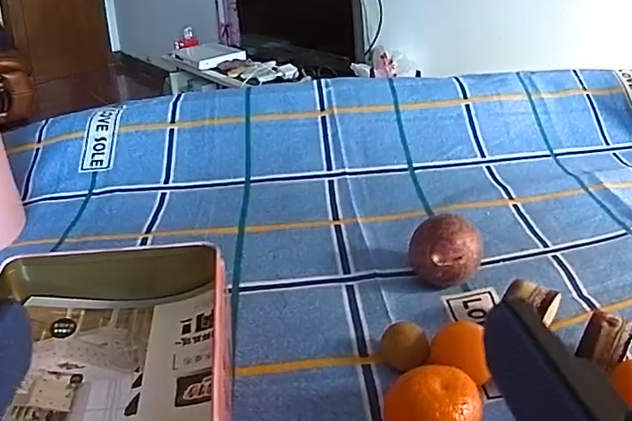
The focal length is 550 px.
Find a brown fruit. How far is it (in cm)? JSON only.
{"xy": [447, 247], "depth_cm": 32.6}
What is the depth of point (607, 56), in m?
1.183
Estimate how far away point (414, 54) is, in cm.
178.7
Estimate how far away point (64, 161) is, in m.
0.550
